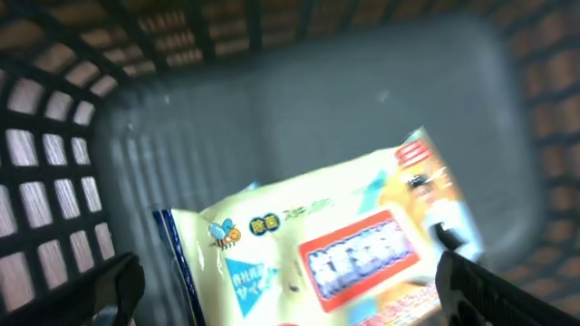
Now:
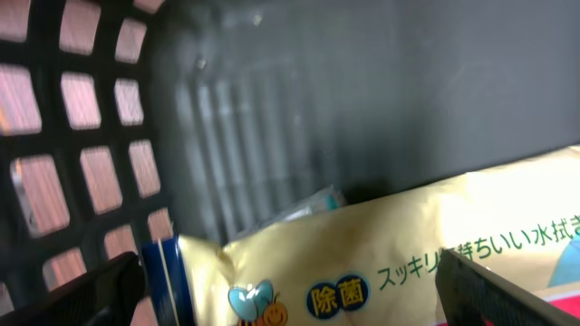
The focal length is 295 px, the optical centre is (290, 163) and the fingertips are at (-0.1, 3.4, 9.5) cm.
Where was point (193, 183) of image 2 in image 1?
[124, 204]
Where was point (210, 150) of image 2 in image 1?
[137, 182]
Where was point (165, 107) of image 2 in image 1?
[103, 155]
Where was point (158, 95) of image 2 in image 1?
[98, 148]
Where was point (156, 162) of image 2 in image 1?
[98, 191]
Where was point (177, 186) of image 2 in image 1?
[112, 208]
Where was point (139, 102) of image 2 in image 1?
[87, 152]
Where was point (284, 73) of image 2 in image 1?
[185, 129]
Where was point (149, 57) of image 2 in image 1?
[93, 125]
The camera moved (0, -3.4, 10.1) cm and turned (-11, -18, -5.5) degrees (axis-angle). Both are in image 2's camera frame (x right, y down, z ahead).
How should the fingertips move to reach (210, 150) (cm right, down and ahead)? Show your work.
Same point in image 1: (137, 182)
Lens distortion: small
With the camera's turn undone = (137, 182) rotated by (11, 18, 5.5) degrees = (242, 116)
Shift in y = 116 - 150 = -34 px
Pixels from centre = 116 - 163 = -47 px
Depth = (focal length × move down - pixels from centre × move ahead) / shift = (295 × (-3.4) - (-47) × 10.1) / (-34) = (-1003 - (-474.7)) / (-34) = -528.3 / (-34) = 15.5 cm
Right of the camera = (x - centre x) × depth / focal length = (210 - 290) × 15.5 / 295 = -4.2 cm
Down from the camera = (y - centre y) × depth / focal length = (150 - 163) × 15.5 / 295 = -0.7 cm
From the fingertips = (right, down, depth) - fingertips = (-4.2, -0.7, 15.5) - (-0.1, 3.4, 9.5) = (-4.1, -4.1, 6.0) cm
Between the fingers? no
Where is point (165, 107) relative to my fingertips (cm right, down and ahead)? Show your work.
Same point in image 1: (103, 155)
Lens distortion: small
With the camera's turn undone = (103, 155) rotated by (11, 18, 5.5) degrees = (215, 90)
Shift in x = 215 - 165 = 50 px
Pixels from centre = 215 - 290 = -75 px
Depth = (focal length × move right - pixels from centre × move ahead) / shift = (295 × 0 - (-75) × 10.1) / 50 = (0 - (-757.5)) / 50 = 757.5 / 50 = 15.2 cm
Right of the camera = (x - centre x) × depth / focal length = (165 - 290) × 15.2 / 295 = -6.4 cm
Down from the camera = (y - centre y) × depth / focal length = (107 - 163) × 15.2 / 295 = -2.9 cm
From the fingertips = (right, down, depth) - fingertips = (-6.4, -2.9, 15.2) - (-0.1, 3.4, 9.5) = (-6.3, -6.3, 5.7) cm
Between the fingers? no
